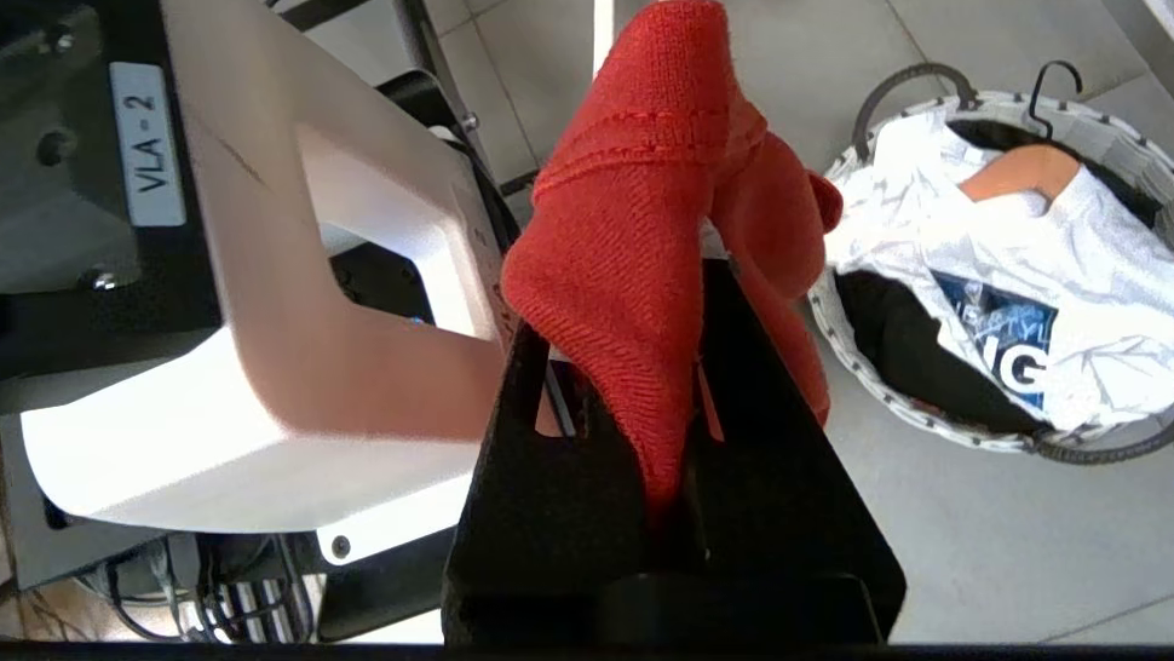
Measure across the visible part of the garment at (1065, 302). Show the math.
Real span: about 20.9 cm
Opposite edges: (1007, 391), (1126, 209)
Span in pixels = sqrt((1126 - 1007)^2 + (391 - 209)^2) = 217 px
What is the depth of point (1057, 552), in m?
0.991
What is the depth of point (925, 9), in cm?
116.9
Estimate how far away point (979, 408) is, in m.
0.762
